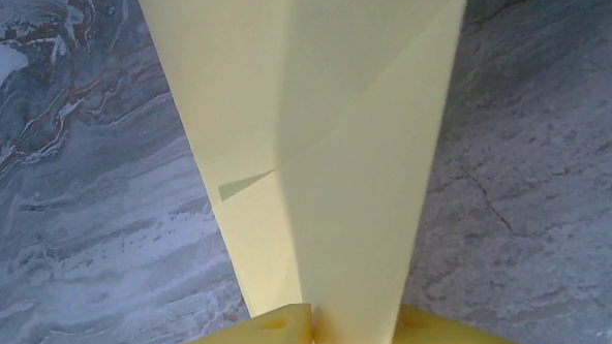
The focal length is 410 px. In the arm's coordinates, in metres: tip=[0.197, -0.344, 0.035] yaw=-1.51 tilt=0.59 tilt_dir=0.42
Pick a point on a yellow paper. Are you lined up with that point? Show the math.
Yellow paper: pixel (304, 36)
Going straight down, the gripper lands at: (341, 324)
Error right in the image ≈ -0.012 m
Error up in the image ≈ 0.075 m
Image right, in the arm's axes = (cos(yaw), sin(yaw)) = (cos(-1.51), sin(-1.51)) = (0.061, -0.998)
Image up, in the arm's axes = (-sin(yaw), cos(yaw)) = (0.998, 0.061)
Move = error right × image right + error up × image up = -0.012 × (0.061, -0.998) + 0.075 × (0.998, 0.061) = (0.074, 0.017) m
New position = tip + move = (0.197, -0.344) + (0.074, 0.017) = (0.271, -0.327) m
Length of the move = √(0.074² + 0.017²) = 0.076 m
Lined up (within 0.02 m)? 0.076 ≥ 0.02, so no
